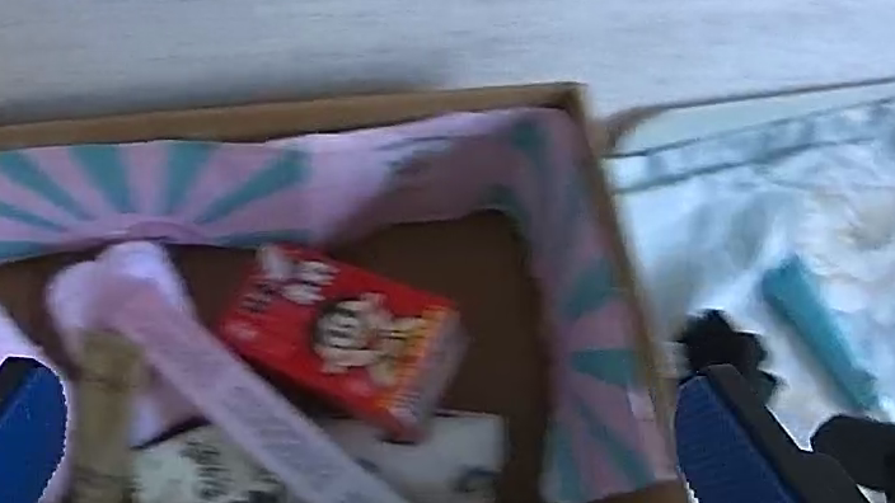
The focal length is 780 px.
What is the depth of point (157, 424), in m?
0.31
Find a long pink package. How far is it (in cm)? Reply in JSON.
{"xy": [245, 412], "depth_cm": 30.1}
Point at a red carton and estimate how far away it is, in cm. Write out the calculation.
Location: (341, 344)
Edge pixels: (234, 298), (451, 378)
Span in pixels = √((451 - 234)² + (378 - 298)²) = 231 px
Physical span ≈ 9.4 cm
Distance from the camera = focal length · physical span / span in pixels = 780 · 9.4 / 231 = 31.7 cm
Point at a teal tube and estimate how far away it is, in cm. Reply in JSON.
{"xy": [824, 329], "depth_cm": 35.9}
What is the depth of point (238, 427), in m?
0.30
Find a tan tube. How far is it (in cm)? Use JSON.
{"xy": [102, 437], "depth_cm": 30.3}
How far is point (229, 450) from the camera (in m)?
0.30
